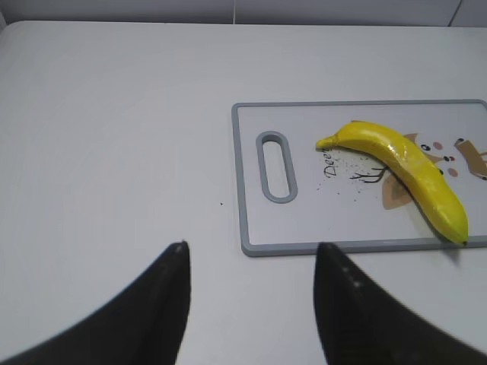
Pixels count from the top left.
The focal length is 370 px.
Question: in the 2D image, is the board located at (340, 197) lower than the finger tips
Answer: No.

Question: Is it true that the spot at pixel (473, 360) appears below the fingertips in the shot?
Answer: Yes.

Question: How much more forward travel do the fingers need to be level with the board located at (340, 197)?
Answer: 27.8 centimeters.

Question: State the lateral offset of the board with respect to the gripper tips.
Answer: Right by 10.2 centimeters.

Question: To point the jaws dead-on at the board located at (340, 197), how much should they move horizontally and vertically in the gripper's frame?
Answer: Right by 10.2 centimeters; down by 10.0 centimeters.

